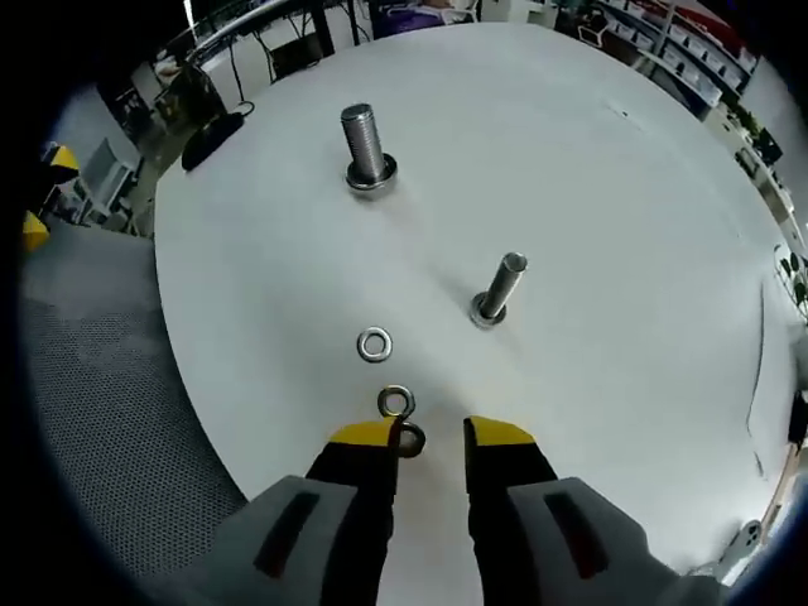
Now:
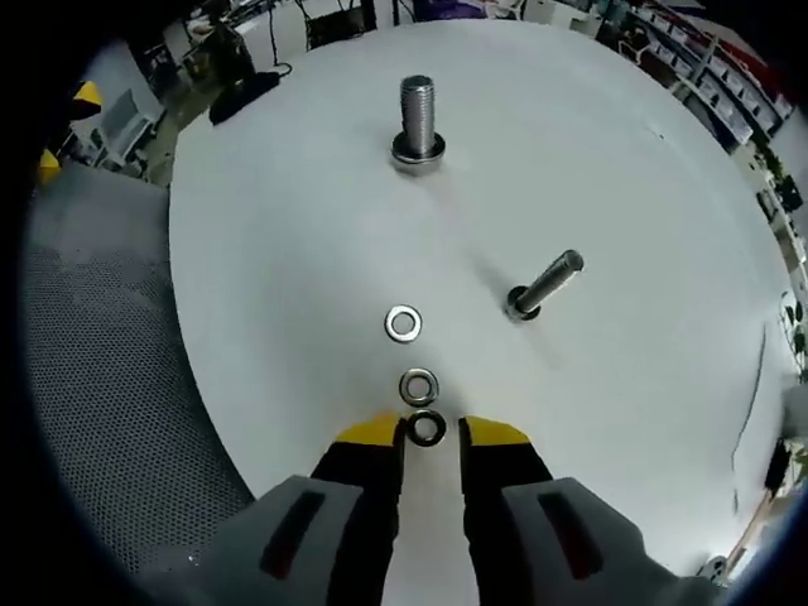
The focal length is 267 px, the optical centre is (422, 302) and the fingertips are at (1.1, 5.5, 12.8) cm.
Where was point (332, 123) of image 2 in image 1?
[293, 157]
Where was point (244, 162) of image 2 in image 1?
[218, 205]
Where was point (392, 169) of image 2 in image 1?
[349, 197]
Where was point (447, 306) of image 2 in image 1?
[414, 321]
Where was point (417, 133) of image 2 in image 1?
[366, 159]
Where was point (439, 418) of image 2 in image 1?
[417, 429]
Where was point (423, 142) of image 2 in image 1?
[374, 166]
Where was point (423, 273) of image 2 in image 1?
[388, 293]
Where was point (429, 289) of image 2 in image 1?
[397, 307]
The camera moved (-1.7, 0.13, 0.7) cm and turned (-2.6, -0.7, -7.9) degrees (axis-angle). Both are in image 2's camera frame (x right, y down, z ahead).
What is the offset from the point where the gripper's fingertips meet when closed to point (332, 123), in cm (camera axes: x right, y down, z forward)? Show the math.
Same point in image 1: (293, 157)
Lens distortion: too large to triangulate
Estimated depth ~ 18.9 cm
Right of the camera ~ -8.0 cm
Down from the camera ~ -16.0 cm
Offset = (right, down, depth) - fingertips = (-8.0, -16.0, 18.9) - (1.1, 5.5, 12.8) = (-9.1, -21.5, 6.1) cm
Between the fingers? no
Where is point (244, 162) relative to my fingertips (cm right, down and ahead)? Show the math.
Same point in image 1: (218, 205)
Lens distortion: too large to triangulate
Estimated depth ~ 18.0 cm
Right of the camera ~ -16.4 cm
Down from the camera ~ -12.9 cm
Offset = (right, down, depth) - fingertips = (-16.4, -12.9, 18.0) - (1.1, 5.5, 12.8) = (-17.5, -18.4, 5.2) cm
Between the fingers? no
